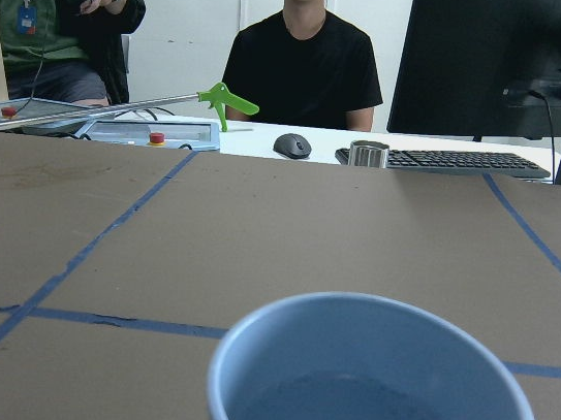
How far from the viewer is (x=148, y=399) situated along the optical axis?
24.5 cm

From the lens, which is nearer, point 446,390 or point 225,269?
point 446,390

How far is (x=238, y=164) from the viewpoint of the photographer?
635 millimetres

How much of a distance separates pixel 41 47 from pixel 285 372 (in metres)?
1.725

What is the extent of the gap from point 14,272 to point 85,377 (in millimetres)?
137

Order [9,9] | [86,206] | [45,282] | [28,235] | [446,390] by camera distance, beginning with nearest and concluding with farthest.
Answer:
[446,390] → [45,282] → [28,235] → [86,206] → [9,9]

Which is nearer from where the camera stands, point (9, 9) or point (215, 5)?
point (9, 9)

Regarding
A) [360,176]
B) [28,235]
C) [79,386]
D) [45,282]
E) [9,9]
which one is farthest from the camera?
[9,9]

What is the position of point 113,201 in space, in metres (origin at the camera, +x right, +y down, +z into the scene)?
(-0.171, -0.008, 0.490)

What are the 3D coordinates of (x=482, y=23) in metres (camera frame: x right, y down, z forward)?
(0.282, -0.260, 0.668)

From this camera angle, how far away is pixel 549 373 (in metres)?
0.283

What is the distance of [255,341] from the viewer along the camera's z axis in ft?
0.459

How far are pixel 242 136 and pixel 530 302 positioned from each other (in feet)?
3.056

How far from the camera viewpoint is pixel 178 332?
0.978ft

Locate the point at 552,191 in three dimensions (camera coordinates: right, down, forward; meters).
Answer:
(0.353, -0.024, 0.617)

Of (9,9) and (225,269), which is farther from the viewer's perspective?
(9,9)

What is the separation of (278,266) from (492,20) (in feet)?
1.693

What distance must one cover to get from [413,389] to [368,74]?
4.735 feet

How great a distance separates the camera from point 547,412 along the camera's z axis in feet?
0.832

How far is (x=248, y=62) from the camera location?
4.955 feet

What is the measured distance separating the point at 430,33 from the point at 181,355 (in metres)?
0.568

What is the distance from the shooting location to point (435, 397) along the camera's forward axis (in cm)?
14.3

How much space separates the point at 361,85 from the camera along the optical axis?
1489 mm
